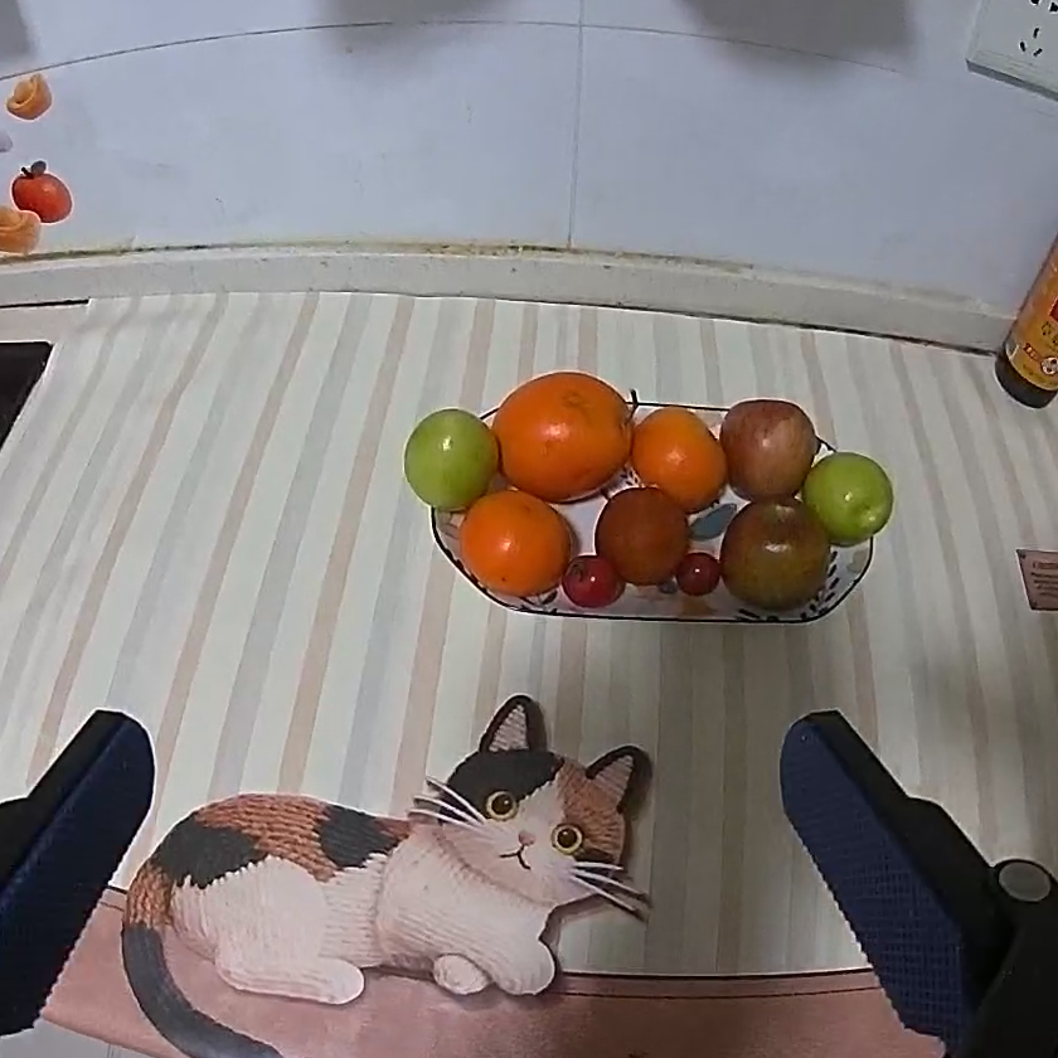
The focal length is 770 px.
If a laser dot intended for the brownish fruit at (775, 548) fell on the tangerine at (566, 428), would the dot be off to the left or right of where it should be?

left

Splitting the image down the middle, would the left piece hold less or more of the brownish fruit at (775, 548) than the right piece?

less

